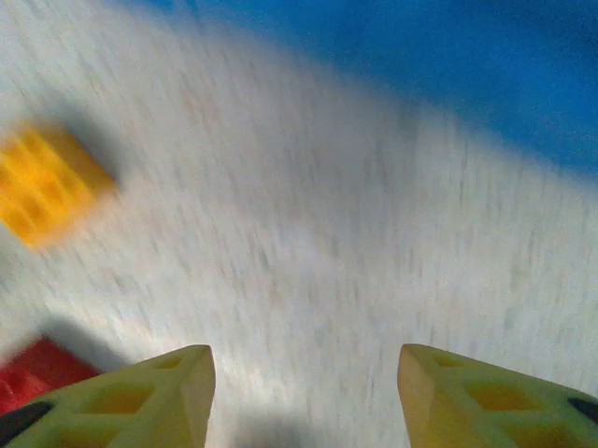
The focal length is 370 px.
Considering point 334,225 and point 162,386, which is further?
point 334,225

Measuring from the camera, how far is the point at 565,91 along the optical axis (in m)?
0.131

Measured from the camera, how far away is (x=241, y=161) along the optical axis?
0.137m

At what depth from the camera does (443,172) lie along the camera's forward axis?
5.38 inches

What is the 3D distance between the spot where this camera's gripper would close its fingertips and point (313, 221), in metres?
0.061

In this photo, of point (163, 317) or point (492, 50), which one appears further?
point (163, 317)

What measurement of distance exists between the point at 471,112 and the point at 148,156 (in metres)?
0.120

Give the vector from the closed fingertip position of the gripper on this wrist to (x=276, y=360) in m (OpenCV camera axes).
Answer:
(-0.012, 0.021, 0.060)

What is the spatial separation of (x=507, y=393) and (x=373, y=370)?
0.291 feet

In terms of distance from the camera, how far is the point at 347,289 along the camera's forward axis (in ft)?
0.480

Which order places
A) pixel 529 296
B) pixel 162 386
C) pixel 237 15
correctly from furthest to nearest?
pixel 529 296 → pixel 237 15 → pixel 162 386

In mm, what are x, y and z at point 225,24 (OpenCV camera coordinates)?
(-26, -71, 127)

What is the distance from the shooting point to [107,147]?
13.6 cm

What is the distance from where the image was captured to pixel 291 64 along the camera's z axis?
0.129m

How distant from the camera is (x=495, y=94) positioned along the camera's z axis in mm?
131

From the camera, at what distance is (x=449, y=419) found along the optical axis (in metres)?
0.064

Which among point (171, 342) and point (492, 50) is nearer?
point (492, 50)

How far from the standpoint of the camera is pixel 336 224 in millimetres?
141

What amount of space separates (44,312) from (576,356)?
0.727 feet

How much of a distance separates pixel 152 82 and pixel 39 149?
0.044 m

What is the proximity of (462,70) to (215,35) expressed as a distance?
0.089 m

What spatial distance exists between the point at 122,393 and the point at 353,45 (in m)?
0.125

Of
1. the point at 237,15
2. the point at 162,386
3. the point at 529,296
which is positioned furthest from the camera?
the point at 529,296

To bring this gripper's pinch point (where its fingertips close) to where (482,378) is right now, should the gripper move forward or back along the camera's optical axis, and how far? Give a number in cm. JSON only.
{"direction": "back", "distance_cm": 2.2}

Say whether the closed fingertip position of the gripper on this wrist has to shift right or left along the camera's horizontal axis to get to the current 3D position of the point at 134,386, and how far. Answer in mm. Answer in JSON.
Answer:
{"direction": "left", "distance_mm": 34}

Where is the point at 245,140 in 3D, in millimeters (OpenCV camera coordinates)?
(-20, -32, 135)

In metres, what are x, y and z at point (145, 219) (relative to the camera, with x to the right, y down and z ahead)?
(-0.060, -0.003, 0.141)
